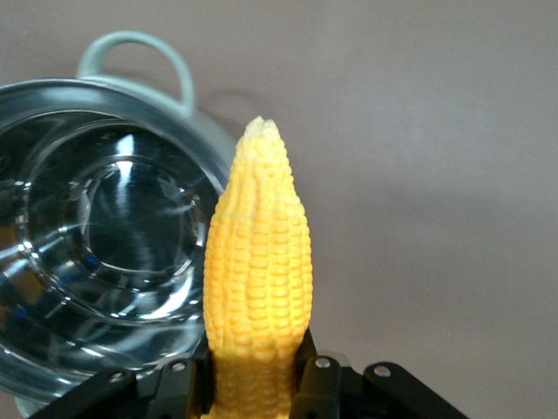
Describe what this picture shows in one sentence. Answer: A black gripper holds a yellow corn cob upright in front of a shiny metal pot with a pale green handle, on a plain greyish surface.
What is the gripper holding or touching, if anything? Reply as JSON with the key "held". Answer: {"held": "corn cob"}
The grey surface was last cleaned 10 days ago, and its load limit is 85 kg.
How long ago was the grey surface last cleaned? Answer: 10 days ago
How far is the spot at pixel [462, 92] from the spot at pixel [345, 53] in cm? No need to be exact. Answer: Roughly 13cm.
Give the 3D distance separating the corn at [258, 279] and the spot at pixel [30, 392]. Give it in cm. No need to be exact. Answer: Roughly 25cm.
